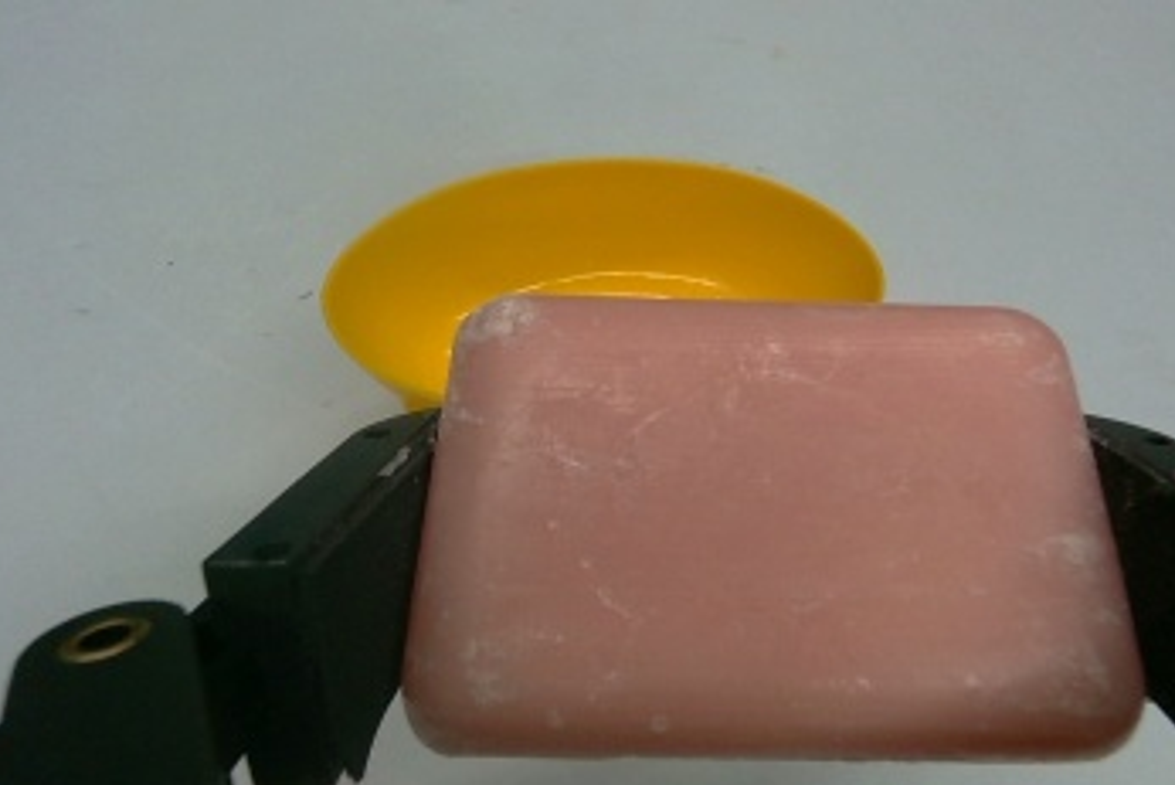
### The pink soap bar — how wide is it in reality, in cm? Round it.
about 5 centimeters

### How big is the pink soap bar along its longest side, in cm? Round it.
about 7 centimeters

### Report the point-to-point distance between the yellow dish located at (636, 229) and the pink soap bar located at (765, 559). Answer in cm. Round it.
about 14 centimeters

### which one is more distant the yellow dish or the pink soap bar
the yellow dish

